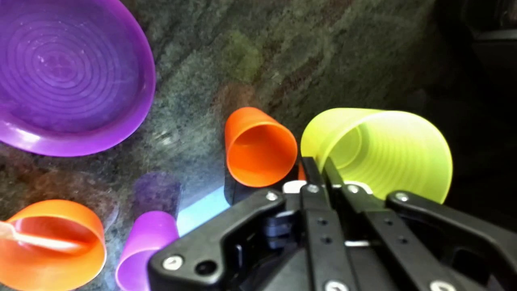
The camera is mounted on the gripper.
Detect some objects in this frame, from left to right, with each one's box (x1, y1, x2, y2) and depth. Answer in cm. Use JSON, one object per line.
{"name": "orange plastic cup", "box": [0, 200, 106, 291], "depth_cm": 36.0}
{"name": "purple plate", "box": [0, 0, 156, 156], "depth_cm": 30.6}
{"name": "purple plastic cup", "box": [115, 211, 179, 291], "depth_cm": 35.3}
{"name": "orange plastic cup", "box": [225, 107, 298, 187], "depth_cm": 36.5}

